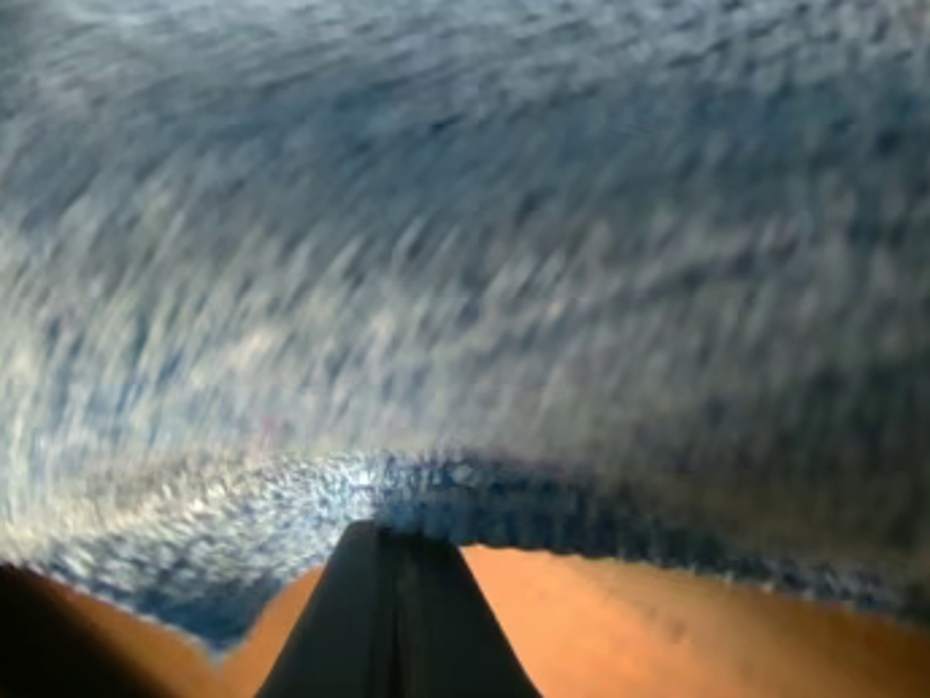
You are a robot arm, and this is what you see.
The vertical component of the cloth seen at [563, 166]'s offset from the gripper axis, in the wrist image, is 2 inches up.
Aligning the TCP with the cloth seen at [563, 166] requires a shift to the right.
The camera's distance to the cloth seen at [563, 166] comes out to 3 inches.
